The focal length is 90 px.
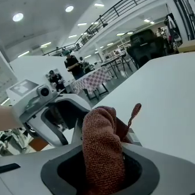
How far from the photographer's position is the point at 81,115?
156 mm

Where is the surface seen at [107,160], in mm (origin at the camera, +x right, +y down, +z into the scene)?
(8, 51, 62)

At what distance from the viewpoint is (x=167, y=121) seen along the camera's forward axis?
0.596ft

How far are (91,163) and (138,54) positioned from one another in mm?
1304

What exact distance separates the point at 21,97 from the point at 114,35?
5.678 m

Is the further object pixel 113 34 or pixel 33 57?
pixel 113 34

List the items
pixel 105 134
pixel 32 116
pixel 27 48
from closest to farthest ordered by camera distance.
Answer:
pixel 105 134, pixel 32 116, pixel 27 48

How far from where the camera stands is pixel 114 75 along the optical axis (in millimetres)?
3403

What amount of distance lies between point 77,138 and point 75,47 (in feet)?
21.815

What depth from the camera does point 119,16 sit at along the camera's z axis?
329.3cm

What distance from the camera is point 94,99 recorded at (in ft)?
7.952

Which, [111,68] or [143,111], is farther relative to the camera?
[111,68]

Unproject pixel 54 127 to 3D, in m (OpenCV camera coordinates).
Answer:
(-0.066, 0.045, 0.122)

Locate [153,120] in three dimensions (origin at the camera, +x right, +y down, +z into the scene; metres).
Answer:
(0.150, 0.063, 0.209)

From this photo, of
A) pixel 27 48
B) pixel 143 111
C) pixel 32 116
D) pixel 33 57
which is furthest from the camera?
pixel 27 48

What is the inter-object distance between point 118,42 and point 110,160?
577.0 centimetres

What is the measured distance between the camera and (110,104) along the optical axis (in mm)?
391

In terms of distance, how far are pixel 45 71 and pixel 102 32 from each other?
3686 mm

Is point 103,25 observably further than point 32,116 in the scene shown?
Yes

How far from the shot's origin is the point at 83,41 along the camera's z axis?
5238mm

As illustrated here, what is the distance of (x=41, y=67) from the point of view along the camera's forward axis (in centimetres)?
354.2

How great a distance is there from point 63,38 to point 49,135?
22.370 feet

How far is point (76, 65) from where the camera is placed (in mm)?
2586
